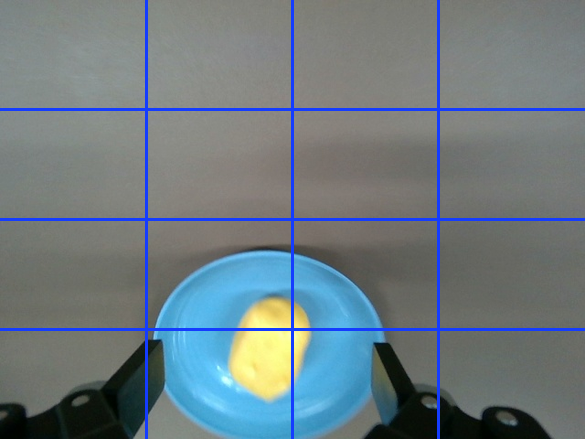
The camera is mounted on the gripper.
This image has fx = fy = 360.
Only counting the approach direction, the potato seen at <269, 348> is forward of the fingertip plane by 0.10m.
